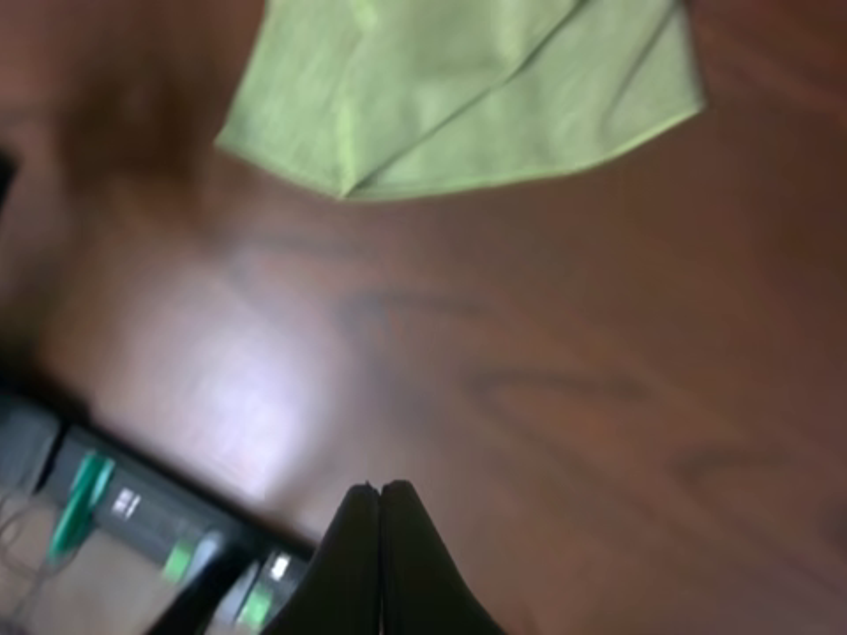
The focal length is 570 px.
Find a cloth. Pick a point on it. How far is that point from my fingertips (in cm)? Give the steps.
Where the fingertips would meet: pixel (371, 525), depth ≈ 9.5 cm
Cloth: pixel (410, 97), depth ≈ 35.6 cm
Forward = object depth − fingertip depth = 35.6 − 9.5 = 26.1 cm
Right of the fingertips ≈ 2.4 cm
Down from the fingertips ≈ -17.0 cm
Total distance = √(forward² + right² + down²) = √(26.1² + 2.4² + (-17.0)²) = 31.2 cm
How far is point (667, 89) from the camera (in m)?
0.337
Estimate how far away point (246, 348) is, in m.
0.402
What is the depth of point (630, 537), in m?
0.363
